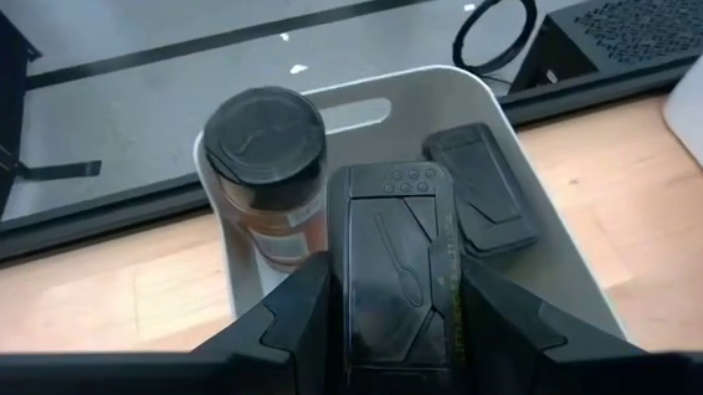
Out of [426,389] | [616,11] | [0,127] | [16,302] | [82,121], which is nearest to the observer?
[426,389]

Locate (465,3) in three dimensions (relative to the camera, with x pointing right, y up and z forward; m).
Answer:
(0.435, 0.746, 1.554)

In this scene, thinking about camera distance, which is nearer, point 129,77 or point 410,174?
point 410,174

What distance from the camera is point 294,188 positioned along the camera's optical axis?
0.474 feet

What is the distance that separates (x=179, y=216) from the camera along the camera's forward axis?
0.793 ft

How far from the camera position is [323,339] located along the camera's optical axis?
3.31 inches

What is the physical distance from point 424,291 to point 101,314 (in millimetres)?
207

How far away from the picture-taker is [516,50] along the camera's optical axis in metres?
1.311

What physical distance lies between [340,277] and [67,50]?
5.935 feet

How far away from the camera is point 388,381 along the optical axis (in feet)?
0.263

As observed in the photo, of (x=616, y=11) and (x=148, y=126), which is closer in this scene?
(x=616, y=11)

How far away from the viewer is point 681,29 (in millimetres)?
705

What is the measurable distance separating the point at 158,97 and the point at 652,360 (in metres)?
1.510

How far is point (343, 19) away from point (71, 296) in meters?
1.487

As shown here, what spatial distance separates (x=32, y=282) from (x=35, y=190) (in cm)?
121.9

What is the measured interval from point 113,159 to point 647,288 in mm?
1354

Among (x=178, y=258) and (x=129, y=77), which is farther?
(x=129, y=77)

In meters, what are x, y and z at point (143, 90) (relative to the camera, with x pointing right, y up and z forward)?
(-0.709, 0.366, 1.355)

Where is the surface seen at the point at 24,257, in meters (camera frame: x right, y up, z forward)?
(-0.191, -0.035, 0.228)

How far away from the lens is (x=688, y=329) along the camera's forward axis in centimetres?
21.7

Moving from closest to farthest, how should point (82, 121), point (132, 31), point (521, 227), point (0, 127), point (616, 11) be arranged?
point (521, 227) → point (616, 11) → point (0, 127) → point (82, 121) → point (132, 31)

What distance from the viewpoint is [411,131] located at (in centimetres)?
22.3

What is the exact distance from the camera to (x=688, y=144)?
0.868 ft
